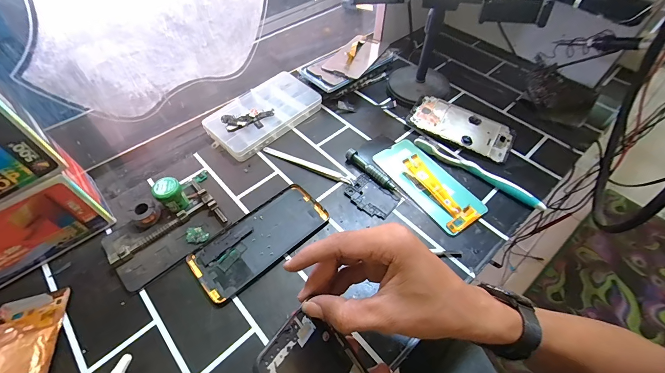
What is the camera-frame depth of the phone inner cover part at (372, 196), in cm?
41.0
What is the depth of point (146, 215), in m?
0.366
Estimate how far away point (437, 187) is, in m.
0.411
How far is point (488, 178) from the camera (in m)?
0.422
